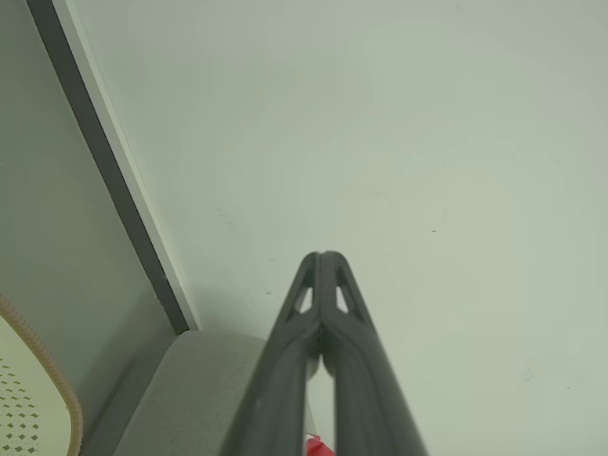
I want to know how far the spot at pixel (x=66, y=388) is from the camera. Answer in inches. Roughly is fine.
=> about 17 in
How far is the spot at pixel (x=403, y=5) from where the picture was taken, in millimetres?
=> about 522 mm
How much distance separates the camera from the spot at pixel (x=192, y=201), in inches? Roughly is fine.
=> about 28 in
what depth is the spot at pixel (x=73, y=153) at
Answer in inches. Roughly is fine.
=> about 26 in
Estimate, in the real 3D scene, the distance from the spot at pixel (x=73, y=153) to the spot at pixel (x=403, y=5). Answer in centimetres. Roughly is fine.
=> about 57 cm
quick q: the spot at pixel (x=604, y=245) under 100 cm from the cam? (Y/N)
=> Y
